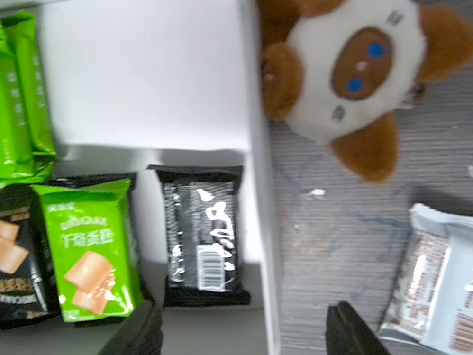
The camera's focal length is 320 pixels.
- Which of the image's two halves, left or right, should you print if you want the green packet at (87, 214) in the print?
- Left.
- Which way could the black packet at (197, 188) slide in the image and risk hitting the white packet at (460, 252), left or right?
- Right.
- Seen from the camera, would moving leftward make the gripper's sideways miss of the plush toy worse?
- Yes.
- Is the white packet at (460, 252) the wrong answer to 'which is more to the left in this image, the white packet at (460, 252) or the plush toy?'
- Yes.
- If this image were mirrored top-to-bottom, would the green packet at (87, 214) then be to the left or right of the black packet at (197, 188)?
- Left.
